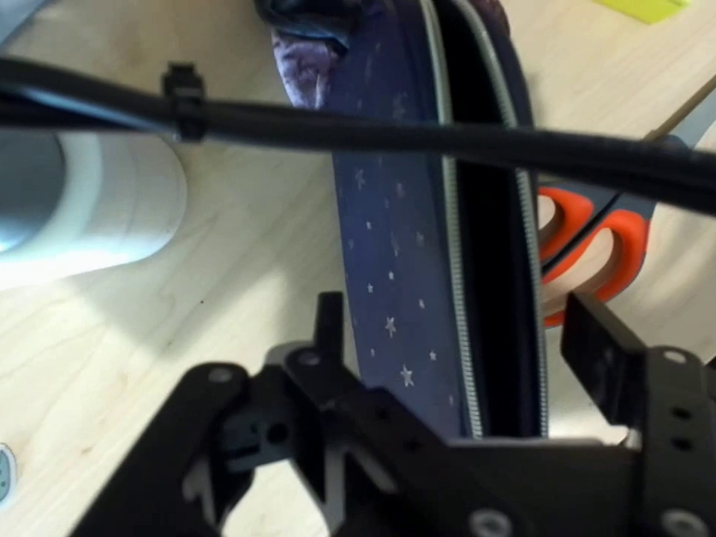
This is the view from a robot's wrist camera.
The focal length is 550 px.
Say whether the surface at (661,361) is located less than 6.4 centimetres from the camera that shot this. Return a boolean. false
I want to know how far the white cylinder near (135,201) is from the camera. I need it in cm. 19 centimetres
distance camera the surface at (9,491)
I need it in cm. 27 centimetres
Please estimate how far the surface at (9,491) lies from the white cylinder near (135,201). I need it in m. 0.18 metres
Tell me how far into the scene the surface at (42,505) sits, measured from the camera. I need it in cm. 27 centimetres
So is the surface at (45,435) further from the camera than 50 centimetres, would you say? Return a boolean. false
